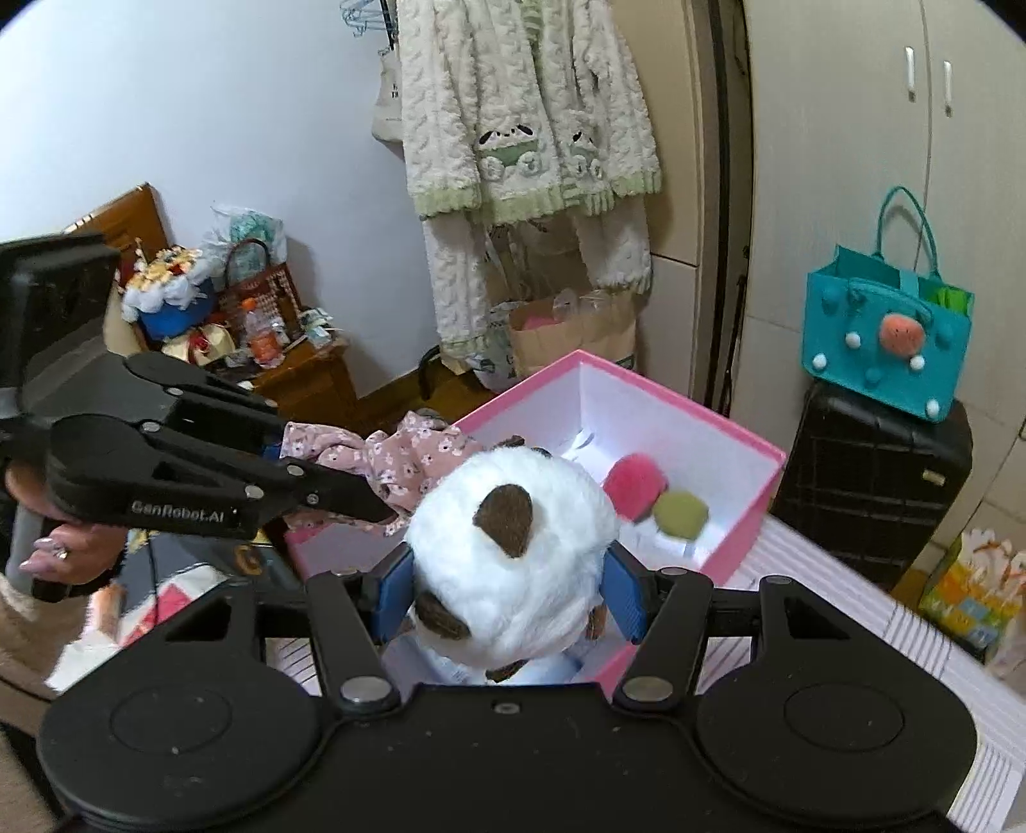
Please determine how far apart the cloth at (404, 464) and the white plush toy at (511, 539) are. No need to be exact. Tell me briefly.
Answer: Around 9 cm.
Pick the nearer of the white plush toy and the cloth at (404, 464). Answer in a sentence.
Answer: The white plush toy sits closer.
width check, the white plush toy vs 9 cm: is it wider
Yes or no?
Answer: no
